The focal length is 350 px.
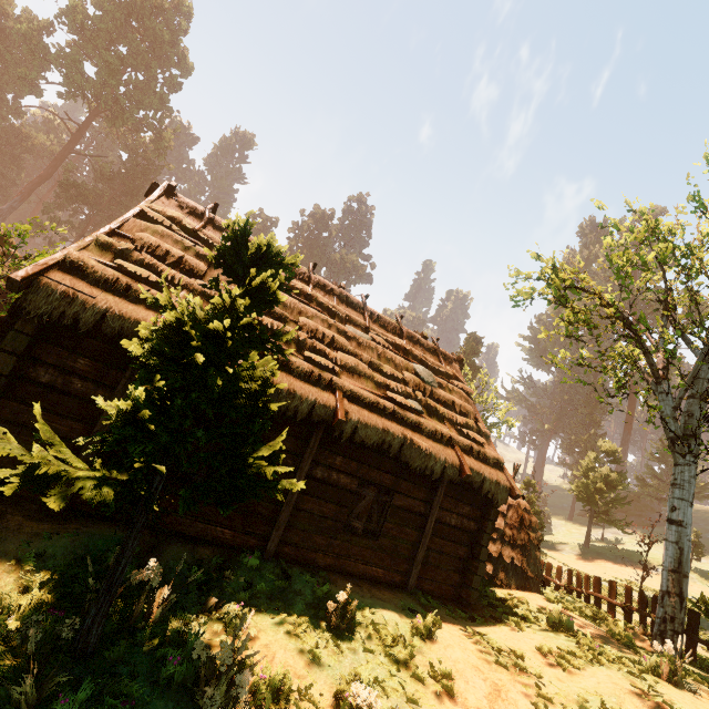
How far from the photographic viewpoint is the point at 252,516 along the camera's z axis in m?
7.66

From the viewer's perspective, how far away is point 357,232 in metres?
79.4

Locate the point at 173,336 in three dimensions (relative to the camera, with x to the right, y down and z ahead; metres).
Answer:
(-2.14, -0.22, 4.18)

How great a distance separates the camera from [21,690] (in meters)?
3.71

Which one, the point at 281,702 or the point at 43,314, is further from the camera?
the point at 43,314

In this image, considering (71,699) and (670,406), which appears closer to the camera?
(71,699)

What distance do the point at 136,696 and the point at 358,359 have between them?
7788 mm

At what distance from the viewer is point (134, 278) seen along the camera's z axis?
23.9 ft

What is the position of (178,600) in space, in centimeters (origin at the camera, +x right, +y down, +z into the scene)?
(-292, 410, 590)

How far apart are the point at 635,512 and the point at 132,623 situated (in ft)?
239

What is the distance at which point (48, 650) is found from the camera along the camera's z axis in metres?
4.30

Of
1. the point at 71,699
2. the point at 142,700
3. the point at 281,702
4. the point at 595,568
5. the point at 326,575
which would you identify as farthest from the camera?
the point at 595,568

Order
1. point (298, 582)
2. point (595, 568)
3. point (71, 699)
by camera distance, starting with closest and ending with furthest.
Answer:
1. point (71, 699)
2. point (298, 582)
3. point (595, 568)

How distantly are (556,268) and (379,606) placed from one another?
13.0m

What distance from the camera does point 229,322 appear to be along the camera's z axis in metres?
4.18

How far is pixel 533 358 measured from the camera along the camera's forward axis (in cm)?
7869

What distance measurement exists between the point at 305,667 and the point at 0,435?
17.7 ft

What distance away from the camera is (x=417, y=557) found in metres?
9.29

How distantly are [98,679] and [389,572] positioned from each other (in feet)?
20.9

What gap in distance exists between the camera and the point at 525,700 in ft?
20.3

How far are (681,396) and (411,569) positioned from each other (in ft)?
35.1

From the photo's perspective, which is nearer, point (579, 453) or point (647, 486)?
point (647, 486)

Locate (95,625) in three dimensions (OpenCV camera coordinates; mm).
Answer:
(-3304, 3459, 4527)
